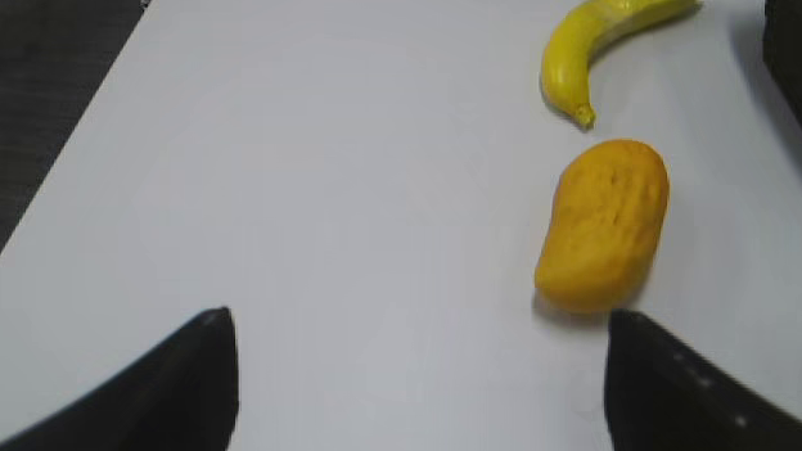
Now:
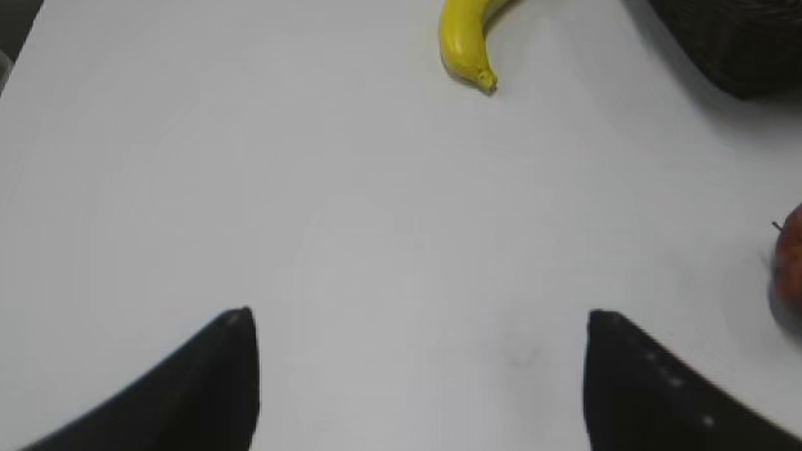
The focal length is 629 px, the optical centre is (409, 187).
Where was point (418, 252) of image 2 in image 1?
[492, 278]
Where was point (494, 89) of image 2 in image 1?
[590, 126]
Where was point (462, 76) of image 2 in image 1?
[559, 108]
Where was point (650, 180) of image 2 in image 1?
[744, 245]
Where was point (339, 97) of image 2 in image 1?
[434, 110]
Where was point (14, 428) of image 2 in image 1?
[89, 378]
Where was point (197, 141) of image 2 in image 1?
[292, 133]
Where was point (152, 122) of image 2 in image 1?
[253, 109]
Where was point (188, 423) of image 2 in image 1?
on the gripper
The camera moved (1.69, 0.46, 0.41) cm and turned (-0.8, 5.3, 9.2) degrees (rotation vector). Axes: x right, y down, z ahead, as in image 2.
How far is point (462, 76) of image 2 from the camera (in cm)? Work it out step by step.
Same point in image 1: (559, 108)
Lens distortion: small
Without the rotation = (559, 108) rotated by (0.8, -5.3, -9.2) degrees = (484, 82)
Shift in x = 484 − 462 = 22 px
Pixels from centre = 484 − 409 = 75 px
Depth = (focal length × move right − pixels from centre × move ahead) / shift = (629 × 1.69 − 75 × 0.41) / 22 = (1063.01 − 30.75) / 22 = 1032.26 / 22 = 46.9 cm
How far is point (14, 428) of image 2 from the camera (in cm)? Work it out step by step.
Same point in image 1: (89, 378)
Lens distortion: small
Without the rotation = (89, 378) rotated by (0.8, -5.3, -9.2) degrees = (50, 434)
Shift in x = 50 − 14 = 36 px
Pixels from centre = 50 − 409 = -359 px
Depth = (focal length × move right − pixels from centre × move ahead) / shift = (629 × 1.69 − (-359) × 0.41) / 36 = (1063.01 − (-147.19)) / 36 = 1210.2 / 36 = 33.6 cm
